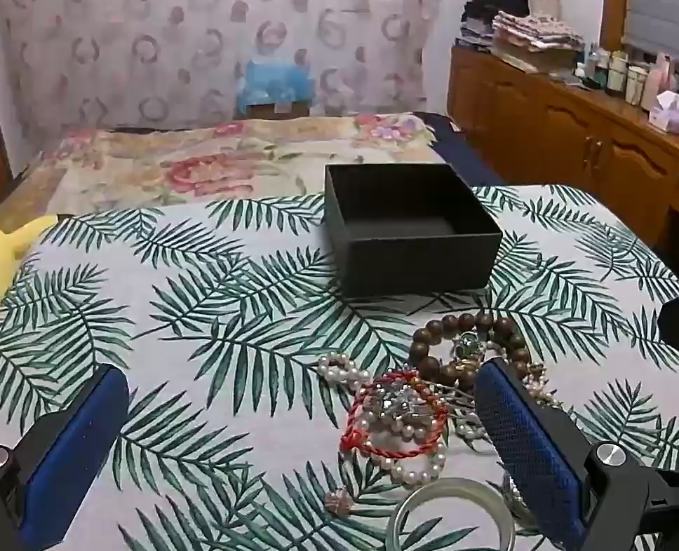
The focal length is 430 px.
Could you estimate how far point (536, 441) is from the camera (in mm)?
80

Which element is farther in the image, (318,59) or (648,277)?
(318,59)

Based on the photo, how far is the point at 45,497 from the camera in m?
0.060

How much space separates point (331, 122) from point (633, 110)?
1.172 metres

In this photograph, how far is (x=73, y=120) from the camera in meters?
1.823

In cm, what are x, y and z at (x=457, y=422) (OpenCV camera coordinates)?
(7.6, 9.4, 25.8)

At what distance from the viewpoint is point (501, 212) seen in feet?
1.520

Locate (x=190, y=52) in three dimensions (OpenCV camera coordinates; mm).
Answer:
(-716, -1084, 1814)

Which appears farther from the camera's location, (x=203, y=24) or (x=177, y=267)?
(x=203, y=24)

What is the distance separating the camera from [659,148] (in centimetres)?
103.8

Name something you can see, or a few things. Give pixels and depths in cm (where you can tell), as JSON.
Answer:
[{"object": "brown wooden bead bracelet", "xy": [472, 336]}, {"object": "floral bedspread", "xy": [233, 160], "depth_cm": 123.6}, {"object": "pale jade bangle", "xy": [451, 539]}, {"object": "red cord bracelet", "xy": [391, 416]}, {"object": "open black box", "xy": [412, 237]}, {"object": "palm-leaf cloth", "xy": [177, 315], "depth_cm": 31.7}]

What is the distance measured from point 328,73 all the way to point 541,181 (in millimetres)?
1183

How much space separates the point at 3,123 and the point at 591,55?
2.991 meters

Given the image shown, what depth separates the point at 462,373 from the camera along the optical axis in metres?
0.275

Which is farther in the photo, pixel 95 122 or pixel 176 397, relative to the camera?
pixel 95 122

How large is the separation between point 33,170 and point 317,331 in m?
1.285

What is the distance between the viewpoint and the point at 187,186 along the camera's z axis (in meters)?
1.096

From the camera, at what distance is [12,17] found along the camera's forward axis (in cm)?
138.6
